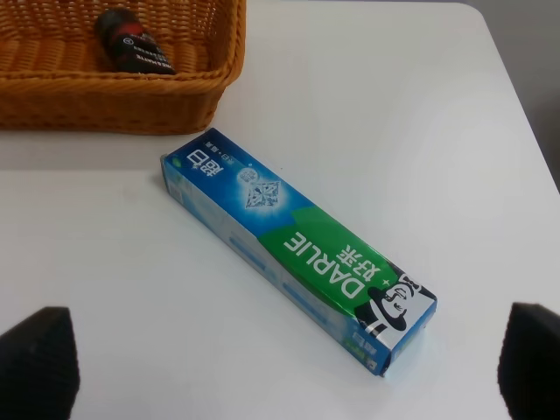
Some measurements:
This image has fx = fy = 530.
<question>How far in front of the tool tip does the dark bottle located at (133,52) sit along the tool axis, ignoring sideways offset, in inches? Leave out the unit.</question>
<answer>15.9</answer>
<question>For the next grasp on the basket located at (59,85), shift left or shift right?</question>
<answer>left</answer>
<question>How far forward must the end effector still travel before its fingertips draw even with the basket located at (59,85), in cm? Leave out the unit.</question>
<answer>32.7</answer>
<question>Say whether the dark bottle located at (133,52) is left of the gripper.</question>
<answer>Yes</answer>
